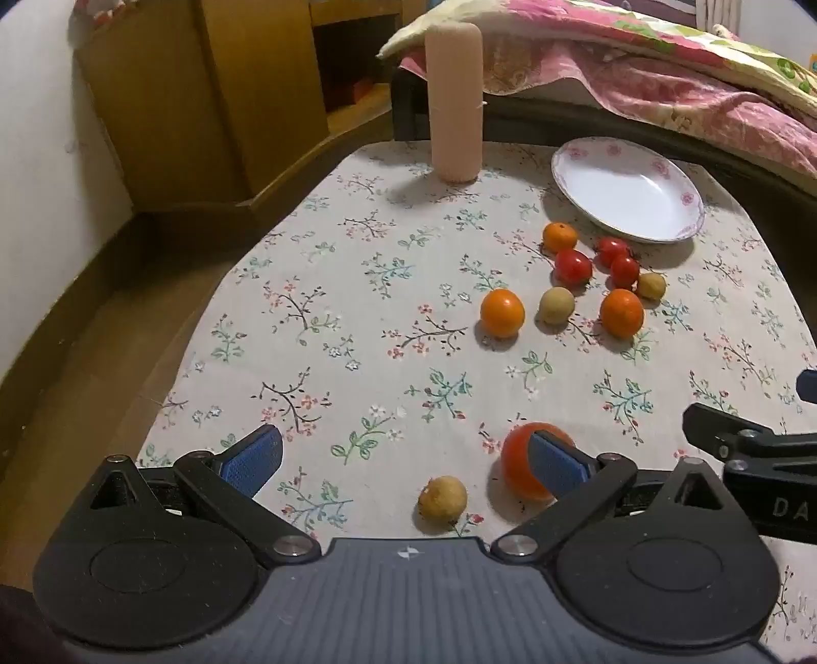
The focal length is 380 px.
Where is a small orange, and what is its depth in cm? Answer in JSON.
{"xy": [500, 312], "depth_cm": 25.9}
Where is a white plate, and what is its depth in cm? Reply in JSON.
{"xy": [631, 190], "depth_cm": 37.7}
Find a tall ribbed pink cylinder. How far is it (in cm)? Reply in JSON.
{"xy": [452, 45], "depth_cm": 28.5}
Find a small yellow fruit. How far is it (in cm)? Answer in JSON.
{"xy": [557, 305], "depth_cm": 26.5}
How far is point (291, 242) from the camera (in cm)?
35.9
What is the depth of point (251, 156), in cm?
65.5
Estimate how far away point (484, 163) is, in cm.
44.7
